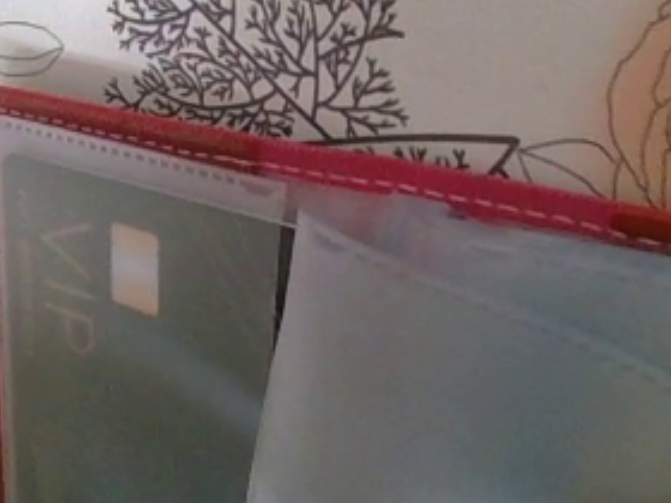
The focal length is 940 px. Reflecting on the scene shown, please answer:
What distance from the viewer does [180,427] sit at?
0.12 meters

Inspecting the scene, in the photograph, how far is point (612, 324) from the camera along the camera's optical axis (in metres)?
0.09

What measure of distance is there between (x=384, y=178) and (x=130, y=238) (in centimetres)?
3.5

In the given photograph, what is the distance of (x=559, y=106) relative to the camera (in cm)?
9.4

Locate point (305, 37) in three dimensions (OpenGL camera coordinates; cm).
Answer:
(-0.4, 2.5, -11.0)

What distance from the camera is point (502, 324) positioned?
0.09 meters

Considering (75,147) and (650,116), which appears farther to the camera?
(75,147)

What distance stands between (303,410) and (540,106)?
0.04 metres

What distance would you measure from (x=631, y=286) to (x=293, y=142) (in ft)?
0.15

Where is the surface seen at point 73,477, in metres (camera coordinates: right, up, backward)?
(-0.037, -0.032, -0.134)

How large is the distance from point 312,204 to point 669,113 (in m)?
0.04

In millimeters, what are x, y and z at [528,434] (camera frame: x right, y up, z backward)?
(19, -18, -94)

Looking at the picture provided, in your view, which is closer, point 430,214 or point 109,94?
point 430,214

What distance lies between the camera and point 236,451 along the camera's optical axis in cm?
11.4

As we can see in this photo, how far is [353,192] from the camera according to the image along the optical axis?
10.1 cm

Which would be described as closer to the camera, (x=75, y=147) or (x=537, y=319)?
(x=537, y=319)

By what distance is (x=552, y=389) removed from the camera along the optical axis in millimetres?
92

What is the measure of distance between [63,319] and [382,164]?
0.171 feet

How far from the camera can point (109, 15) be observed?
0.13 meters

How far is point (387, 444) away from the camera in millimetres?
100

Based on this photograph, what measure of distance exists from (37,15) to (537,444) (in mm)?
94
